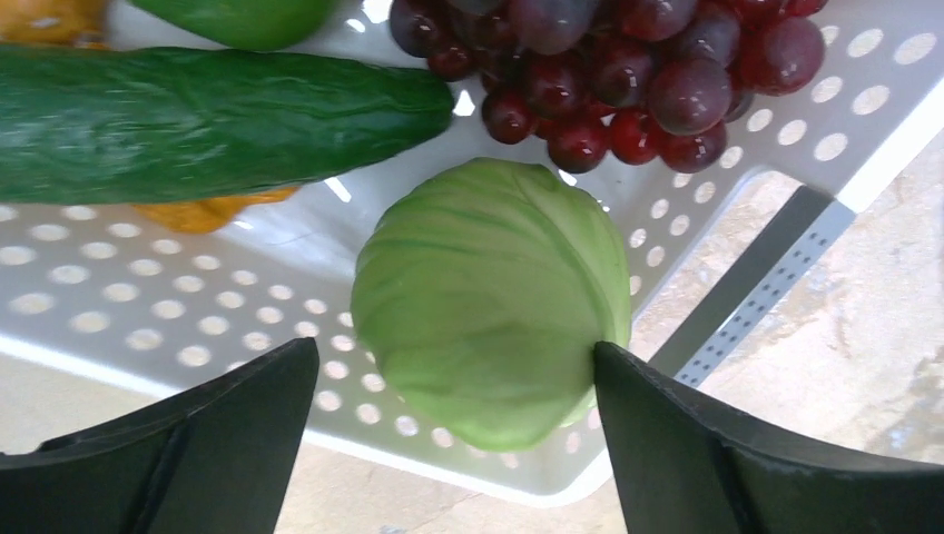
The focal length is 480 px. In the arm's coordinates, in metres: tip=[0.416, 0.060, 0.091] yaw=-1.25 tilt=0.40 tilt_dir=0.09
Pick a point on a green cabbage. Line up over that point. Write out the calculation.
Green cabbage: at (490, 297)
Going straight down, the gripper lands at: (454, 348)
Offset right in the image ≈ 0.010 m
Offset up in the image ≈ 0.024 m
Image right, in the arm's axes = (cos(yaw), sin(yaw)) = (cos(-1.25), sin(-1.25)) = (0.315, -0.949)
Image up, in the arm's axes = (-sin(yaw), cos(yaw)) = (0.949, 0.315)
Move = offset right × image right + offset up × image up = 0.010 × (0.315, -0.949) + 0.024 × (0.949, 0.315) = (0.026, -0.002) m
Goal = tip + move = (0.416, 0.060) + (0.026, -0.002) = (0.442, 0.058) m
Distance to move = √(0.026² + (-0.002)²) = 0.026 m
Lined up before the move (within 0.02 m)? 0.026 ≥ 0.02, so no
